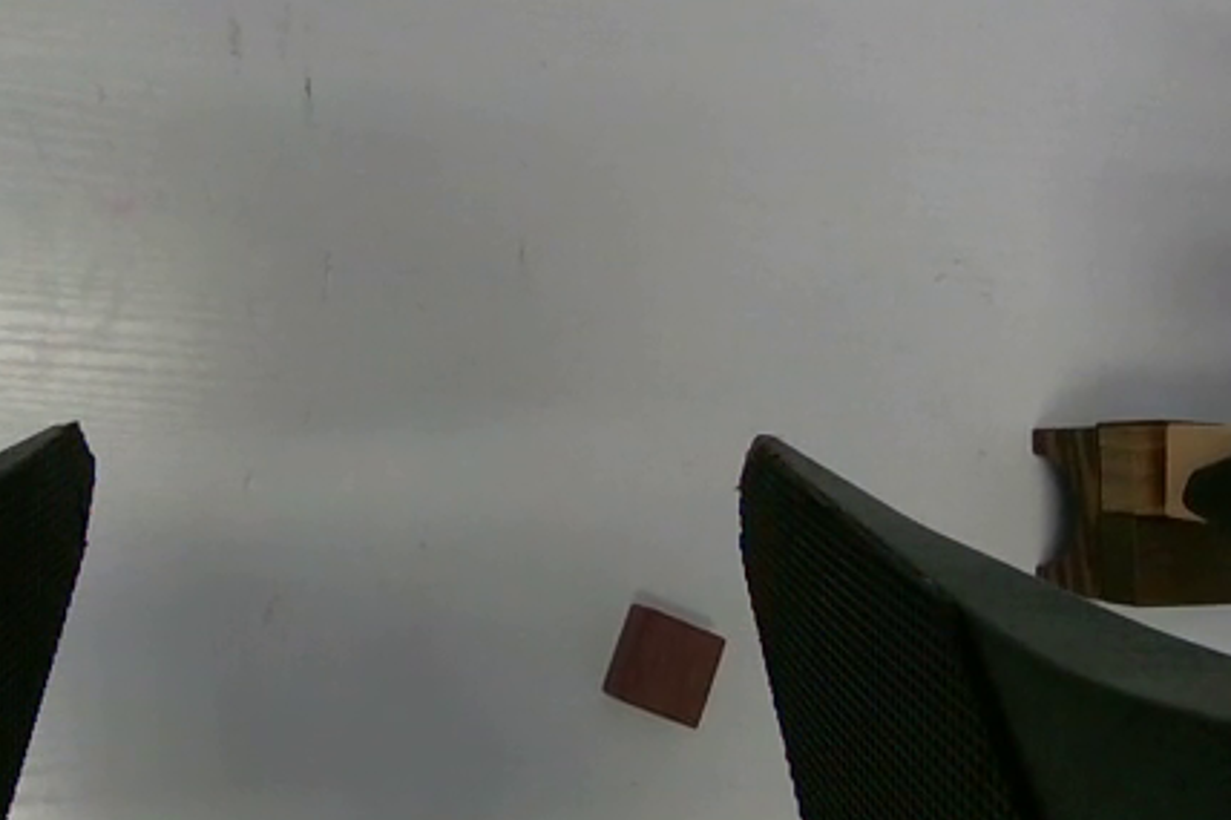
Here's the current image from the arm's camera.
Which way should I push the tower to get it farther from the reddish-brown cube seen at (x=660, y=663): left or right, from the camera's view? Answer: Right.
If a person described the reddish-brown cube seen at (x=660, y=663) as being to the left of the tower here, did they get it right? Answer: Yes.
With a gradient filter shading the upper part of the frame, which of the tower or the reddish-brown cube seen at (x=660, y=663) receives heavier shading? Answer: The tower.
